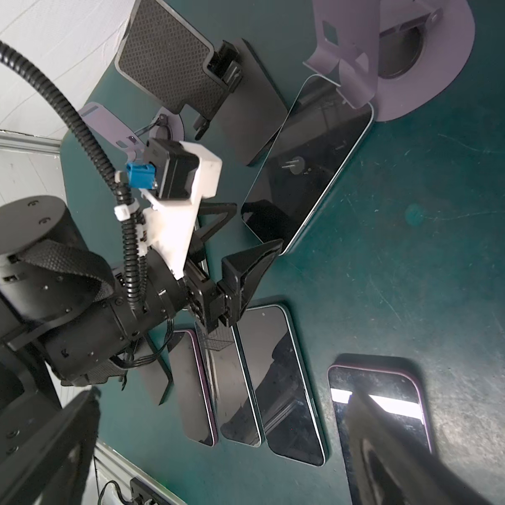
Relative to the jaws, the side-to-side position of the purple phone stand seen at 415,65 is 14 cm right.
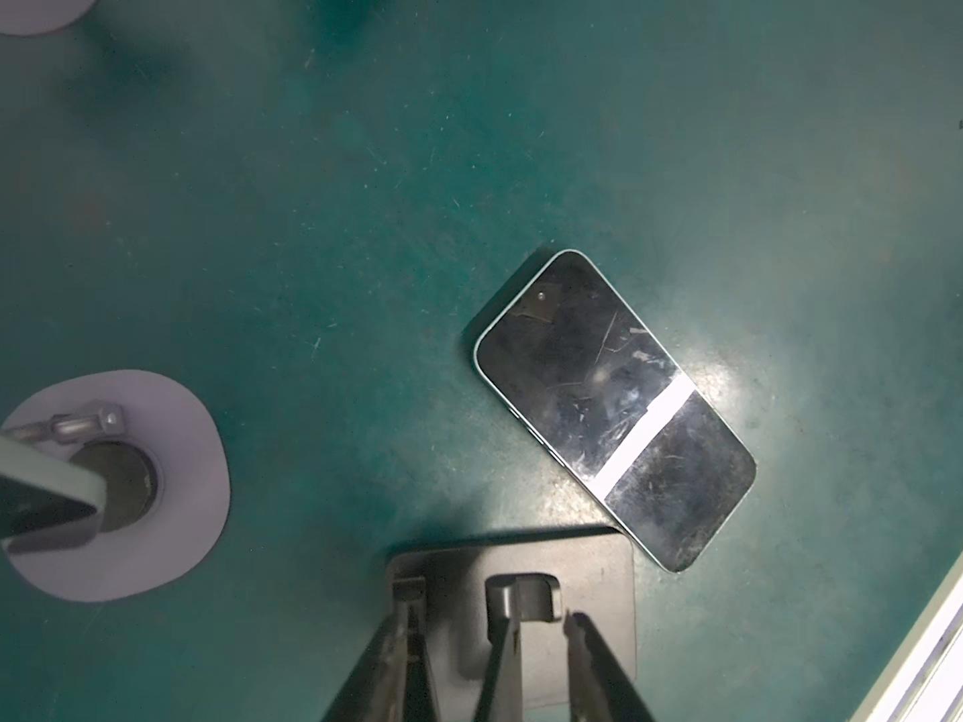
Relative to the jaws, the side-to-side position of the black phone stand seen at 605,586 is 6 cm right.
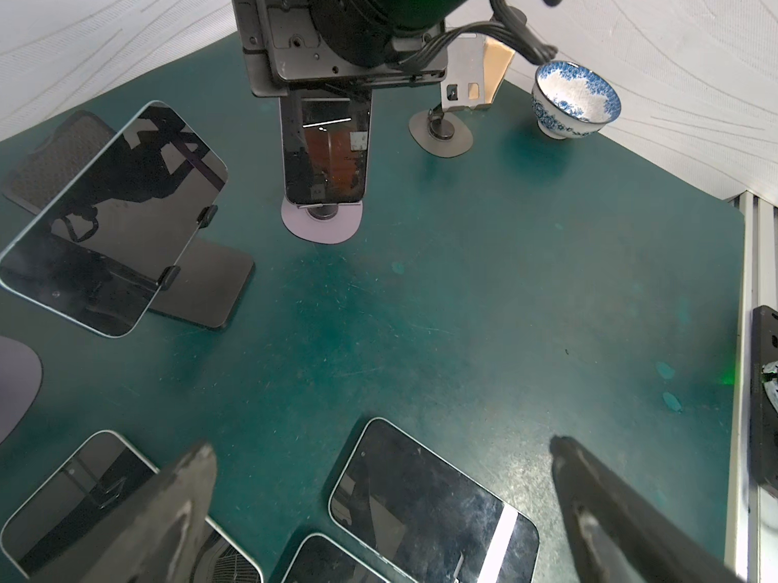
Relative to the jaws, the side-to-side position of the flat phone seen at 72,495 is 19 cm left.
